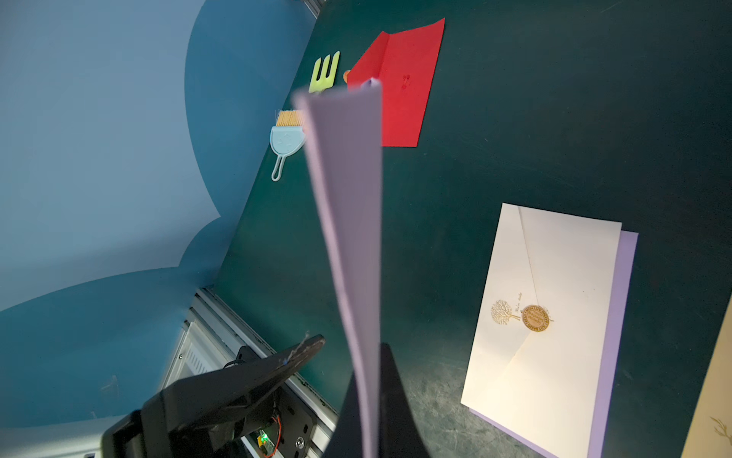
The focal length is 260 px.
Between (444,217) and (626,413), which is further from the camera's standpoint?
(444,217)

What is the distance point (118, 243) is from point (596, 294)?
0.722 m

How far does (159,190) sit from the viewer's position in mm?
499

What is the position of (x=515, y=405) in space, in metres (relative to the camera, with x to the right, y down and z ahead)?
(0.157, 0.187, 0.270)

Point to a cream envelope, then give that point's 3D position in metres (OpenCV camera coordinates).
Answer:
[542, 309], at (0.192, 0.097, 0.280)

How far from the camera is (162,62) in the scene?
1.499 ft

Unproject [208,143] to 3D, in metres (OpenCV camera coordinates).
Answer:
(-0.334, -0.138, 0.543)

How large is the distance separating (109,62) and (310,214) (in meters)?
0.387

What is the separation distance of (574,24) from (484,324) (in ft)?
1.257

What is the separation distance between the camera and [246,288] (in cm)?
52.7

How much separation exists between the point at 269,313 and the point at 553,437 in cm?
42.9

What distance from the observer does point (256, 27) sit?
0.556 meters

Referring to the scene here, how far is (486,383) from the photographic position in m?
0.286

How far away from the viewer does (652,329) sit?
238 millimetres

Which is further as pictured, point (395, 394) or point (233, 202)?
point (233, 202)

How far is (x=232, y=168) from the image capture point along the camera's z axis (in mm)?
588

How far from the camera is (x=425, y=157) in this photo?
1.305ft

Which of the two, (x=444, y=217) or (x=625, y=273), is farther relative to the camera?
(x=444, y=217)
